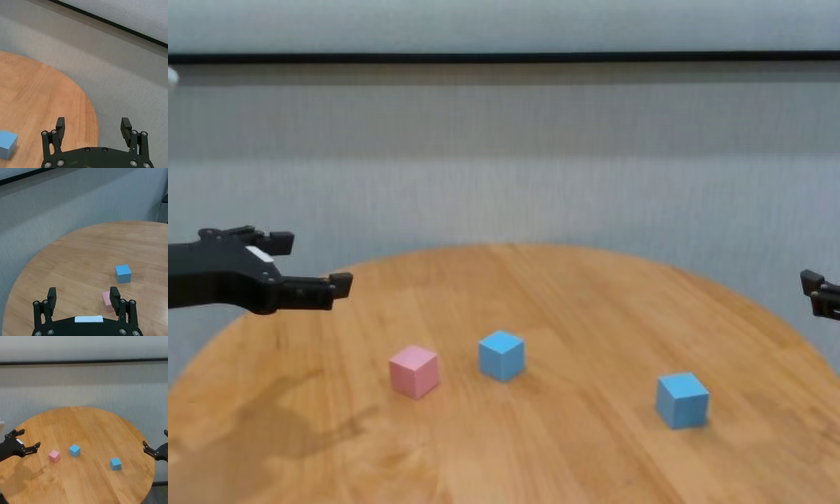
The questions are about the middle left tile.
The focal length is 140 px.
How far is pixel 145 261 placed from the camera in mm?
371

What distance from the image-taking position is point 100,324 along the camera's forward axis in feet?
0.329

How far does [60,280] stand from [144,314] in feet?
0.677

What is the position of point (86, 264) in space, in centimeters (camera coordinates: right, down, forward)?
(0.5, 3.5, 40.0)

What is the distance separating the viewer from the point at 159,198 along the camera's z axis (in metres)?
1.200

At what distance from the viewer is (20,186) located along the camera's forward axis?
380mm

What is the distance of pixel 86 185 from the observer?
56.3 centimetres

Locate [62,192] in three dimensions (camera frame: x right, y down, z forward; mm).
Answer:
(-77, -215, 491)

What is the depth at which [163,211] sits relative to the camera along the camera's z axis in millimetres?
1293

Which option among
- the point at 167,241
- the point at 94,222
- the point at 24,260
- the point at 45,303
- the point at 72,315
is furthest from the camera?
the point at 94,222

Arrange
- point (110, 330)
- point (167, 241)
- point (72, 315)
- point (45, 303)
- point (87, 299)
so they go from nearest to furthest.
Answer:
1. point (110, 330)
2. point (45, 303)
3. point (72, 315)
4. point (87, 299)
5. point (167, 241)

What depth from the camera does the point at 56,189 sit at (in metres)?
0.469

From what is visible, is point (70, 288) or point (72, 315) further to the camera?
point (70, 288)

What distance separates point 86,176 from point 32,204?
25.8cm

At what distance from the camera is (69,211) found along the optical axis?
1.782ft

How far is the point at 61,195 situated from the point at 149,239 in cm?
33.5

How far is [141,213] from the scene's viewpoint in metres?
1.041

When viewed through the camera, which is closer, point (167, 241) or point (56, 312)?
point (56, 312)

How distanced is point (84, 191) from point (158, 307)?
0.482 metres

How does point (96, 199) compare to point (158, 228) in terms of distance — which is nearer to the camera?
point (158, 228)

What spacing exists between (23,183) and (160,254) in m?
0.432

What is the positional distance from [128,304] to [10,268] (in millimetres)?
411

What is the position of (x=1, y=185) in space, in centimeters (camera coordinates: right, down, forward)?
(-21.7, -17.5, 34.6)
